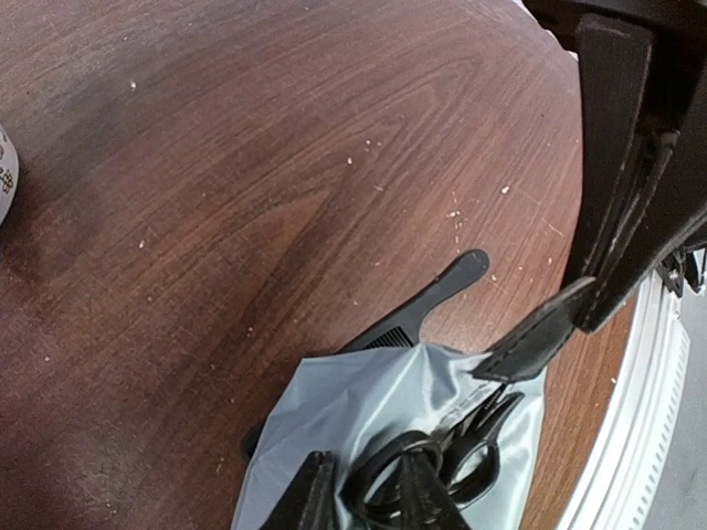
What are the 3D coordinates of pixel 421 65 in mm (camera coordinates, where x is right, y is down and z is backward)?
(49, -178, -278)

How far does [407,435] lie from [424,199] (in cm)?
17.3

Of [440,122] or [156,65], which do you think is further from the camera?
[440,122]

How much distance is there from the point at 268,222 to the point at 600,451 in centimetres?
29.3

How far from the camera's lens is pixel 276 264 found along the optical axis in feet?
0.614

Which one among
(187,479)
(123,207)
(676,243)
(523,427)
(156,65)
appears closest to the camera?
(676,243)

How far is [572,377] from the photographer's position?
0.785 feet

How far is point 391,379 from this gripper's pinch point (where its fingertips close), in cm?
2.7

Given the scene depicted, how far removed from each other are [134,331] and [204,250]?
5.4cm

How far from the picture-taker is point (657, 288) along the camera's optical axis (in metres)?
0.322

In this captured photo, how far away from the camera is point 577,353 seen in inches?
9.71

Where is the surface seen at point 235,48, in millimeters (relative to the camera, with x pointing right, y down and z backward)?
(-90, -161, -219)

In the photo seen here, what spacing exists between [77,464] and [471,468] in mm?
170

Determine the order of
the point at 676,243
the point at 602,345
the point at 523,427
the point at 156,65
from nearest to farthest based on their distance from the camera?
1. the point at 676,243
2. the point at 523,427
3. the point at 156,65
4. the point at 602,345

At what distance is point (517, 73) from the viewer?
336 millimetres

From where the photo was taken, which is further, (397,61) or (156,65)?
(397,61)

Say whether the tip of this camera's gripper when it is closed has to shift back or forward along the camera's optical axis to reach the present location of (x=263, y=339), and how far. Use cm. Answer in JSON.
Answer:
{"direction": "forward", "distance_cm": 8.1}

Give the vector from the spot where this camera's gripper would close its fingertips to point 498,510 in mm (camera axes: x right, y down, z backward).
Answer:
(45, 28, -12)

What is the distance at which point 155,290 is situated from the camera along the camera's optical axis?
0.161 m

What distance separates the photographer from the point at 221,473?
0.148 m

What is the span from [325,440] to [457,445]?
0.037 m

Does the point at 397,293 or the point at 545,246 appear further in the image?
the point at 545,246

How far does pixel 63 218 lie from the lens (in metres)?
0.151

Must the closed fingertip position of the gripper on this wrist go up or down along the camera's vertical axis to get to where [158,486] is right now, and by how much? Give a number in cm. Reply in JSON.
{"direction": "down", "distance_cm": 4.4}

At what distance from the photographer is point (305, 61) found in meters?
0.236

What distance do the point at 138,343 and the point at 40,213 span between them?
94 mm

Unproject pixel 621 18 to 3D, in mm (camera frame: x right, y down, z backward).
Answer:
(58, -58, -55)
